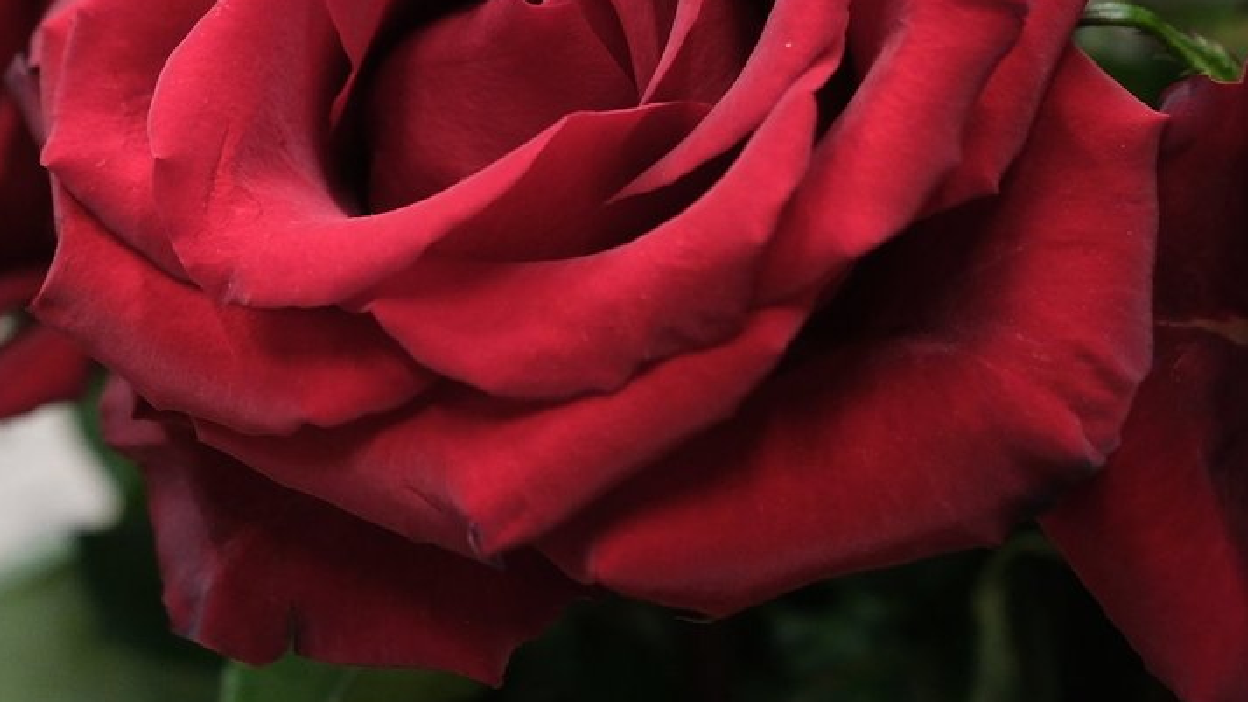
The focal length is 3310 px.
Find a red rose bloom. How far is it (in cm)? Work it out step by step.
Pixel: (595, 158)
Edge pixels: (48, 286), (1070, 39)
Size in the image = √((1070 − 48)² + (286 − 39)²) = 1051 px
True size ≈ 8.9 cm
Depth = focal length × true size ÷ size in the image = 3310 × 8.9 ÷ 1051 = 28.0 cm
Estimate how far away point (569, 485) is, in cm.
26.9
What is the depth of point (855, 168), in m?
0.269
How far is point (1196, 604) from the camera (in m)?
0.281
